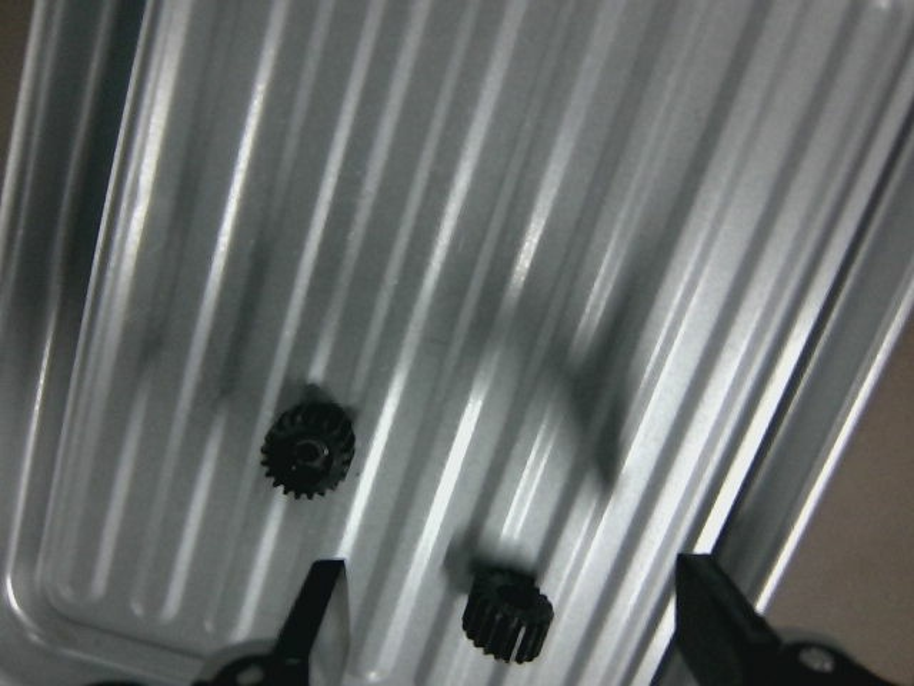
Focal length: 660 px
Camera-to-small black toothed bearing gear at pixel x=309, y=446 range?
6 in

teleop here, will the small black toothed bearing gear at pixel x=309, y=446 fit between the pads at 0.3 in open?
no

